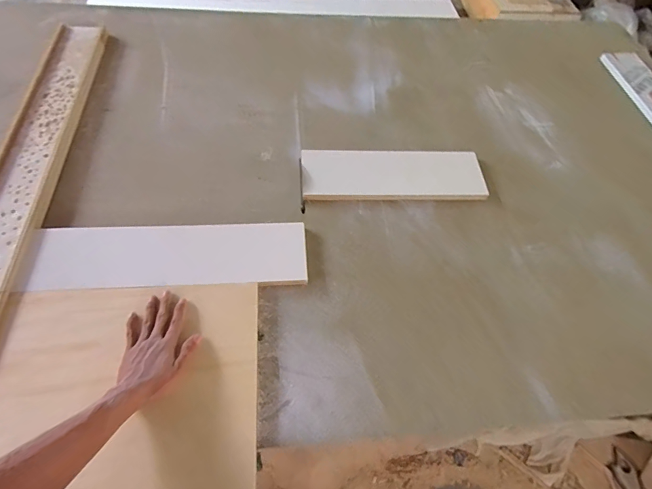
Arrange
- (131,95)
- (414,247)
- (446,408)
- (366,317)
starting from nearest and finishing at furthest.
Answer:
(446,408) → (366,317) → (414,247) → (131,95)

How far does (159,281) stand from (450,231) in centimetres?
58.5

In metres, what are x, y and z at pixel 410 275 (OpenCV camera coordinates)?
(0.167, 0.062, 0.746)

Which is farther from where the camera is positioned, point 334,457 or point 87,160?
point 334,457

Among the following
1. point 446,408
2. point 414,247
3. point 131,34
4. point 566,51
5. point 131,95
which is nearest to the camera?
point 446,408

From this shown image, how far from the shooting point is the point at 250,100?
0.956 metres

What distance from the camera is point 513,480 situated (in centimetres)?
120.9

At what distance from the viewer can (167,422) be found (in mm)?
554

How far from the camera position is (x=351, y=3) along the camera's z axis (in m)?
2.425

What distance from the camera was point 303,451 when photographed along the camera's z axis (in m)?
1.189

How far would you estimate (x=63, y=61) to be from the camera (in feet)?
3.103

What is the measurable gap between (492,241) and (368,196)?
0.908 ft

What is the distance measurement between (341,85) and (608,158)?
68.2cm

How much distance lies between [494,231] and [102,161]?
85.8 cm

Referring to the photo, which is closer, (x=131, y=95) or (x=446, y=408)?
(x=446, y=408)

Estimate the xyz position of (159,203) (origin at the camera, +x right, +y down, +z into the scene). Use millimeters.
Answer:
(-332, -81, 773)

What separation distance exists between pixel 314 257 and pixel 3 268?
0.548 metres

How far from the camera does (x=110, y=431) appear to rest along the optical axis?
0.497 m

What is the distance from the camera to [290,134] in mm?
903

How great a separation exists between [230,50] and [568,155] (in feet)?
2.973

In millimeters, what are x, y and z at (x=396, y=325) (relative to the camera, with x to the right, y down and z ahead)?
(128, 147, 683)

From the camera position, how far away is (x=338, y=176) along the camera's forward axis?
85.4 cm

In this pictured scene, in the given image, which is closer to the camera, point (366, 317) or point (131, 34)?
point (366, 317)
